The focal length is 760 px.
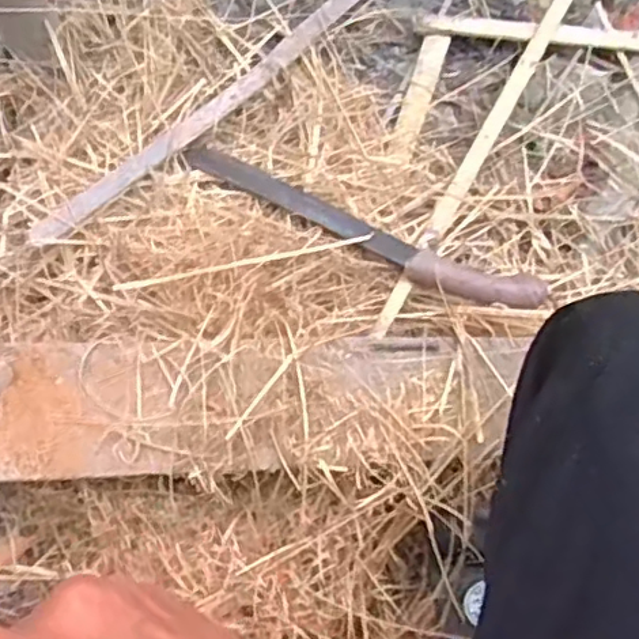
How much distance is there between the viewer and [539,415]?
0.51 meters

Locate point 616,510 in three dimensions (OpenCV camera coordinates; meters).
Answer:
(0.178, 0.114, 0.468)

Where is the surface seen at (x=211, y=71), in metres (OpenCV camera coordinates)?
(-0.125, -0.287, 0.865)

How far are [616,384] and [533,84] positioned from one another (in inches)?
21.91

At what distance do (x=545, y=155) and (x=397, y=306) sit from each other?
30.1 cm

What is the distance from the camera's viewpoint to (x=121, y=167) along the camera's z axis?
799mm

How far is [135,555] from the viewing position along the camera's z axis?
0.67 metres

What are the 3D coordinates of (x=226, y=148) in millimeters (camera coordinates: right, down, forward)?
(-105, -193, 850)

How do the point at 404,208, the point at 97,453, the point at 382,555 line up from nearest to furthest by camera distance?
1. the point at 97,453
2. the point at 382,555
3. the point at 404,208

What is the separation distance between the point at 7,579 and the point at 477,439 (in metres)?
0.47

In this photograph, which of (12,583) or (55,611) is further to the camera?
(12,583)

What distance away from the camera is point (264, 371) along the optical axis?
25.11 inches

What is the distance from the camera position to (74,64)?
2.738 ft

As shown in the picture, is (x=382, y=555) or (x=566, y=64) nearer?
(x=382, y=555)

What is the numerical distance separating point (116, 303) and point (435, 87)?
46.8cm

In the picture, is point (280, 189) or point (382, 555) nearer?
point (382, 555)

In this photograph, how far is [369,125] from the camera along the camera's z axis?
882mm

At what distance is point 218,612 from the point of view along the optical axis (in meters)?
0.68

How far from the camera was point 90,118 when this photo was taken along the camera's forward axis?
2.676ft

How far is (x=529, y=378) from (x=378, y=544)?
0.24 metres

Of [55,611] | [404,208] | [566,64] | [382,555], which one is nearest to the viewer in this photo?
[55,611]

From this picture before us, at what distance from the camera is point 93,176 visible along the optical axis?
79.8 cm

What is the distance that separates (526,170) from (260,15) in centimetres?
37.7
